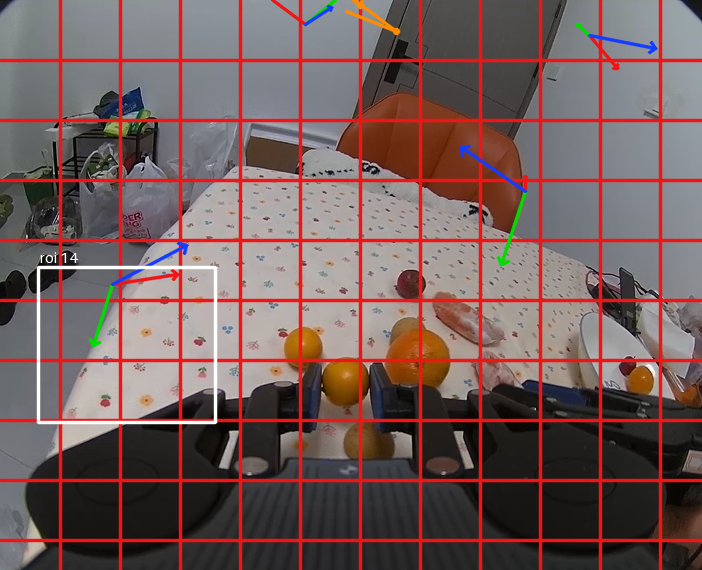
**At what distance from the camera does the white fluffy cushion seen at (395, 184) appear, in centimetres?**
71.9

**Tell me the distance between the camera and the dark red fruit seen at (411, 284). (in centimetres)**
28.2

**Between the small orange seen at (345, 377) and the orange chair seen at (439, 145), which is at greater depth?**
orange chair

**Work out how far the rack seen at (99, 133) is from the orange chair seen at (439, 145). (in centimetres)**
157.8

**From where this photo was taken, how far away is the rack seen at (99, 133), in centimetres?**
113.3

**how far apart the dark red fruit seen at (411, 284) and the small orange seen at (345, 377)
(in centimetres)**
16.1

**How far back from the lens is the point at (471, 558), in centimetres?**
3.4

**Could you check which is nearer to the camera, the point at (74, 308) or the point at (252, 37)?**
point at (74, 308)

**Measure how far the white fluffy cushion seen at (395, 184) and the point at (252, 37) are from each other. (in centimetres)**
119.2

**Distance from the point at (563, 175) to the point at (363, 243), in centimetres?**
136.3

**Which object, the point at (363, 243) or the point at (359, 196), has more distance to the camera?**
point at (359, 196)

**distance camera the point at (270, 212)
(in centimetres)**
34.2

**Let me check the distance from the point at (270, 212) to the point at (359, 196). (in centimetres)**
15.2

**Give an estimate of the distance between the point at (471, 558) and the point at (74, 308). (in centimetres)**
140.4

